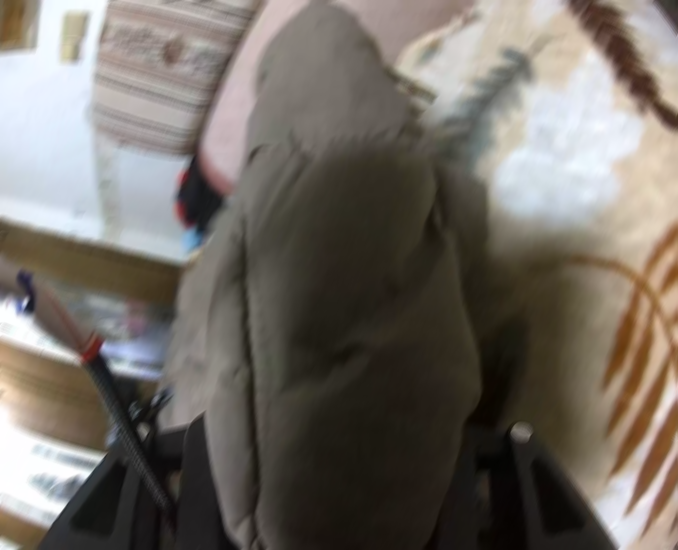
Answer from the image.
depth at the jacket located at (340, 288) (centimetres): 6.6
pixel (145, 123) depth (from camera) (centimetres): 43.1
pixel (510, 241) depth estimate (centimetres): 13.9
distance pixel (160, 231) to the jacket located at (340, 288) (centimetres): 142.8
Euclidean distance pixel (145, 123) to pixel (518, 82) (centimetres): 62.2
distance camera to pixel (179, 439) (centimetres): 6.8
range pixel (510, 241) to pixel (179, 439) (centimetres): 17.4
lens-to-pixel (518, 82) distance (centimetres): 13.9
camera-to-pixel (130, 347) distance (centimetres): 104.5
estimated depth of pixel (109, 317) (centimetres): 101.8
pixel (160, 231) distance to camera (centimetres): 118.8
